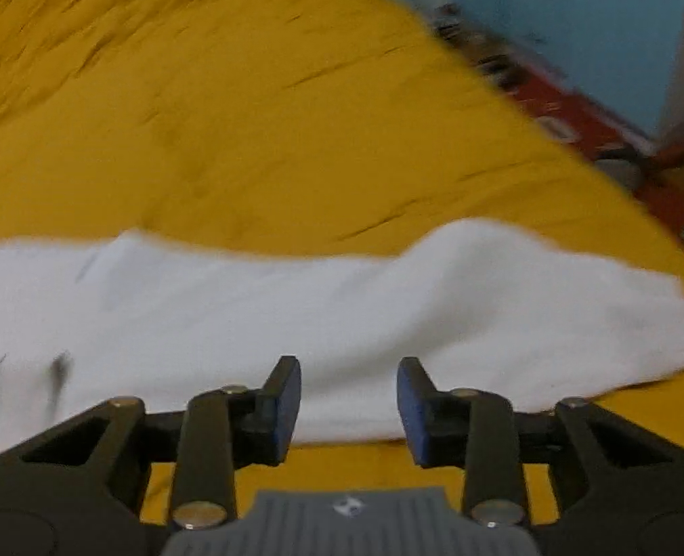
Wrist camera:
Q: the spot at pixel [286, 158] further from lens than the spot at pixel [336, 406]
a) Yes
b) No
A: a
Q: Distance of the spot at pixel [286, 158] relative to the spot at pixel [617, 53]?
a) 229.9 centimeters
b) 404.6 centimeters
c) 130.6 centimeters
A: c
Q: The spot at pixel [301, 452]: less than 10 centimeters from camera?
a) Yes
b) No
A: b
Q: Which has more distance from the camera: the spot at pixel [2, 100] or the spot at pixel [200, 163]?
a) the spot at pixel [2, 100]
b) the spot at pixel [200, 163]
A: a
